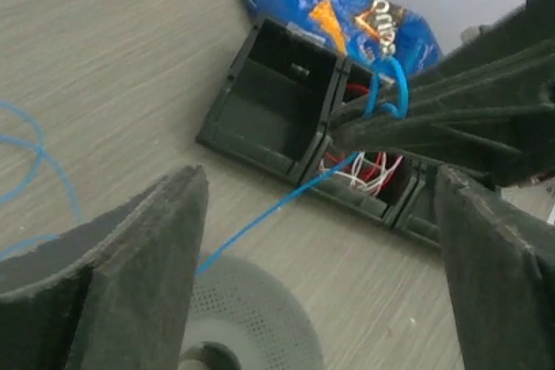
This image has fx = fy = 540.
What's the spacing between the jaw tips and the grey spool (mm)? -> 338 millimetres
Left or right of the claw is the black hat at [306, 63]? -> black hat not found
